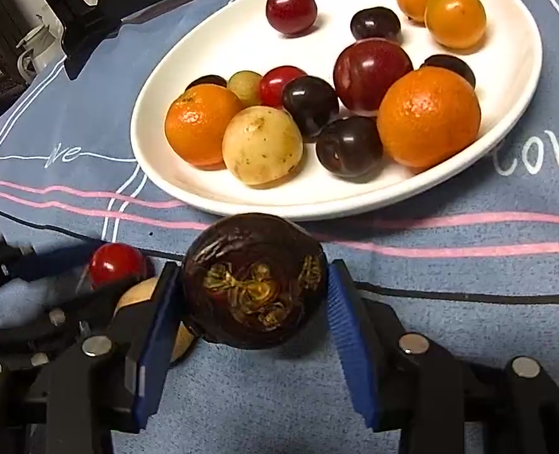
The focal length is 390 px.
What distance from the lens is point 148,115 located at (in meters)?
0.235

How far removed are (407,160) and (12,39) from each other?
5.438 ft

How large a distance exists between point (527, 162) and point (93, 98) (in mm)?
396

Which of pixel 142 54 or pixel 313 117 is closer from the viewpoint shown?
pixel 313 117

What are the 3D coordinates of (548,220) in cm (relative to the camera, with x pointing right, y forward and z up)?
(10.7, 12.9, -0.1)

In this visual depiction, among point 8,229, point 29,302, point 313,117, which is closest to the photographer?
point 313,117

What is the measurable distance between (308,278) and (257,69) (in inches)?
7.75

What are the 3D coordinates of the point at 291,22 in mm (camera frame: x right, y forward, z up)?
(10, 257, 149)

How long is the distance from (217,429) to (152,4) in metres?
0.488

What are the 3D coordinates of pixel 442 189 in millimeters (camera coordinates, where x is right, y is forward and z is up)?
(71, 158, 15)

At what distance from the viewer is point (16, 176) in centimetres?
33.0

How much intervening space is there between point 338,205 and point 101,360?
94 millimetres

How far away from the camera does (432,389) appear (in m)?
0.069

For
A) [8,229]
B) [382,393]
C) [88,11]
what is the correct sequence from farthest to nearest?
[88,11] > [8,229] > [382,393]

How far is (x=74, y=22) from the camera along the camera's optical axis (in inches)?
17.54

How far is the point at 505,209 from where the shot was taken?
140 mm

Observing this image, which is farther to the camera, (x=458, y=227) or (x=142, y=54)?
(x=142, y=54)

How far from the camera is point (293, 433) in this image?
0.129 meters

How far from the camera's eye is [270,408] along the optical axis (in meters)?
0.138

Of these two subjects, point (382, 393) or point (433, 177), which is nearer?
point (382, 393)

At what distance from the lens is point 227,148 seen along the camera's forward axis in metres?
0.179

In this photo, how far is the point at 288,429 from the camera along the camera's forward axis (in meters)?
0.131

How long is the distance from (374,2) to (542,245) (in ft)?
0.717
